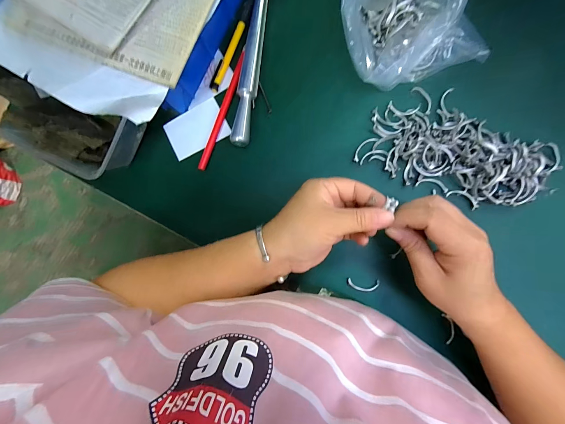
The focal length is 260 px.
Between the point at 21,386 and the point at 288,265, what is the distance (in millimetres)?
173

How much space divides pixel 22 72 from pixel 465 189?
464 millimetres

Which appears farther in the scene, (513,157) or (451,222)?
(513,157)

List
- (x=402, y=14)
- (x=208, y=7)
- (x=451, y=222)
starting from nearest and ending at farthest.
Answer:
(x=451, y=222) → (x=208, y=7) → (x=402, y=14)

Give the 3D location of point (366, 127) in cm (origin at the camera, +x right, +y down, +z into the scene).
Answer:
(10.0, -10.0, 31.2)

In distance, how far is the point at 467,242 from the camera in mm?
202

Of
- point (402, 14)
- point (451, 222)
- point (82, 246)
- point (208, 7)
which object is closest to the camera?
point (451, 222)

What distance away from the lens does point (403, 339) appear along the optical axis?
0.240 metres

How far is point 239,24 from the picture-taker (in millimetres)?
321

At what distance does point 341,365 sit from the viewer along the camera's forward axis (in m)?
0.193

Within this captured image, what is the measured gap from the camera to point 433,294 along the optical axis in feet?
0.741

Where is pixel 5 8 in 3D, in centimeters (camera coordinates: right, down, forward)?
(-27.3, -20.0, 25.7)

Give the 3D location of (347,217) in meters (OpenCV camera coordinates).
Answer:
(0.055, 0.004, 0.221)

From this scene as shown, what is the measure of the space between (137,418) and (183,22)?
0.952 ft

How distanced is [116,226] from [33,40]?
3.305 feet

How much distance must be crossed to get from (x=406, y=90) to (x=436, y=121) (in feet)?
0.166

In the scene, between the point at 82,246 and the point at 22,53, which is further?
the point at 82,246

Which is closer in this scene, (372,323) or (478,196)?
(372,323)

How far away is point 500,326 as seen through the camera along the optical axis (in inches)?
8.38

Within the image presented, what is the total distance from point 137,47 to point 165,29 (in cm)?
3.0

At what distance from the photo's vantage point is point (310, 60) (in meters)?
0.326

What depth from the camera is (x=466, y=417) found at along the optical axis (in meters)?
0.179

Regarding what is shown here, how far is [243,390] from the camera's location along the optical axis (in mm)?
138
